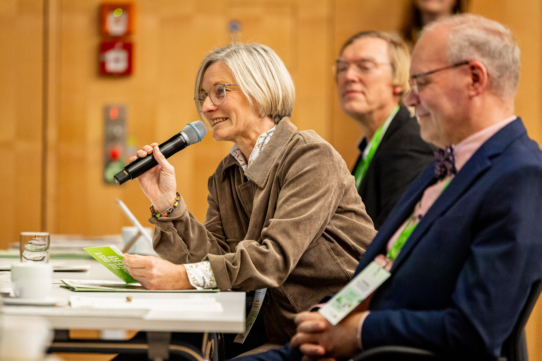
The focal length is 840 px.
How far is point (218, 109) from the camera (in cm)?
231.9
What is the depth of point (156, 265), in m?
1.967
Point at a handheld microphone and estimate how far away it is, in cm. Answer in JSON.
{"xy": [165, 149], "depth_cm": 223.7}
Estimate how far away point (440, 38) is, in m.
1.852
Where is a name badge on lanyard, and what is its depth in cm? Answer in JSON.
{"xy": [354, 293], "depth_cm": 179.9}
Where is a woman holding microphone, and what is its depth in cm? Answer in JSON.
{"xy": [257, 199], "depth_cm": 217.5}
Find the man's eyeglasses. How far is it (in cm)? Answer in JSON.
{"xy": [418, 76], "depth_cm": 186.9}
